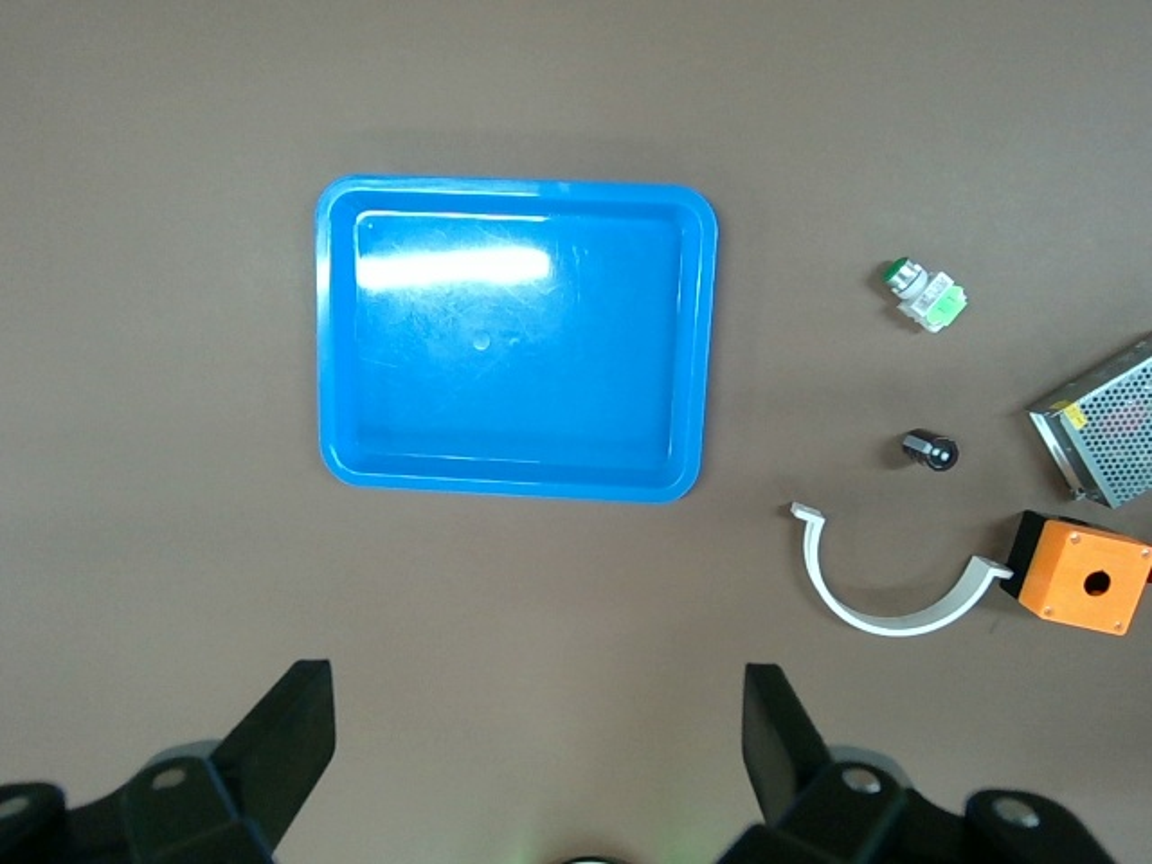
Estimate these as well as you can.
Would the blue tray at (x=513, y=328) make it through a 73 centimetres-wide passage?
yes

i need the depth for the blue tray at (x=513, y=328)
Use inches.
The depth is 24.2 inches.

